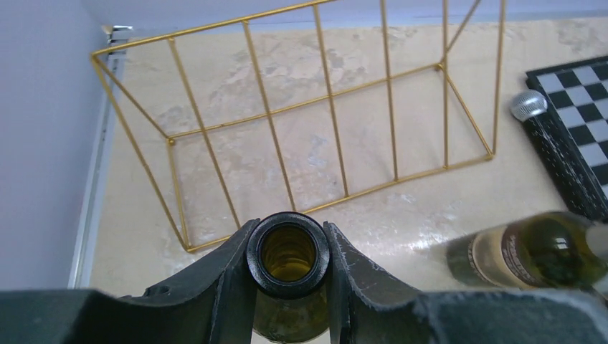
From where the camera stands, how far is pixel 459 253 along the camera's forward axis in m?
0.421

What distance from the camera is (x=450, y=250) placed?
46.1cm

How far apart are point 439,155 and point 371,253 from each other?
20.5 cm

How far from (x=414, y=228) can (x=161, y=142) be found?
0.441 metres

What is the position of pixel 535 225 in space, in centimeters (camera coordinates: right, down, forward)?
(22.0, 4.9, 29.6)

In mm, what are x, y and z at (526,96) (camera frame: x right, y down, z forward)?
(366, -132, 512)

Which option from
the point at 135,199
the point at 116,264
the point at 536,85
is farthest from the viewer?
the point at 536,85

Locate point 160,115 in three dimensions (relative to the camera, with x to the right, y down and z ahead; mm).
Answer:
(-263, -106, 542)

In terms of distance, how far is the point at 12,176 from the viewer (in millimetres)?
407

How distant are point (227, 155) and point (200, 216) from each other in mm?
109

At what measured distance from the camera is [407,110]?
1.802ft

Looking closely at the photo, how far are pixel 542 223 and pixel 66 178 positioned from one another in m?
0.654

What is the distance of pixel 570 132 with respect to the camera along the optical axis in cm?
51.5

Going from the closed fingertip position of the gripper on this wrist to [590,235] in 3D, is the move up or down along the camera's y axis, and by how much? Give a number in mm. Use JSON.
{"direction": "down", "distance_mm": 26}

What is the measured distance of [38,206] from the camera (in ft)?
1.452

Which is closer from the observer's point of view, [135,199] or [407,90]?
[135,199]

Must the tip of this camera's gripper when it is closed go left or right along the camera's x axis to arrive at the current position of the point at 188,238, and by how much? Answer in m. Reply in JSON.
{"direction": "left", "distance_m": 0.176}

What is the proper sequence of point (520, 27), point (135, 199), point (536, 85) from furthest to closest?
point (520, 27) > point (536, 85) > point (135, 199)

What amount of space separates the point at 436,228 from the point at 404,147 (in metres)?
0.142

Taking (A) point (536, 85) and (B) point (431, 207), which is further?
(A) point (536, 85)

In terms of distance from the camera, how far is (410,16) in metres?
0.624

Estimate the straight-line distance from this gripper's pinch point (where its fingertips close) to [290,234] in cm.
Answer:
2.7

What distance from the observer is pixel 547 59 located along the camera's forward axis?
591 millimetres

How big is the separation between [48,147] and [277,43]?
42.2 centimetres

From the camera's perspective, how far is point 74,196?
508mm

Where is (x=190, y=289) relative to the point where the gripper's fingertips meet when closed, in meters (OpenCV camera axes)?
(-0.019, 0.002, -0.078)

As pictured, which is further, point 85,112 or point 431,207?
point 85,112
